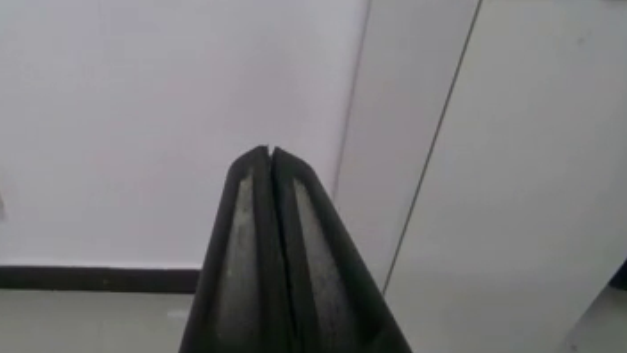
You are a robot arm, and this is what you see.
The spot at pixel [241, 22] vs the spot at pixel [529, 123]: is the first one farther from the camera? yes
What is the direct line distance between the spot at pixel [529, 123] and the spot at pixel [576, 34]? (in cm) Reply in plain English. It comes to 7.7 centimetres.
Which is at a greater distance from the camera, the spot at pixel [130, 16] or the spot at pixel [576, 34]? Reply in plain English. It would be the spot at pixel [130, 16].
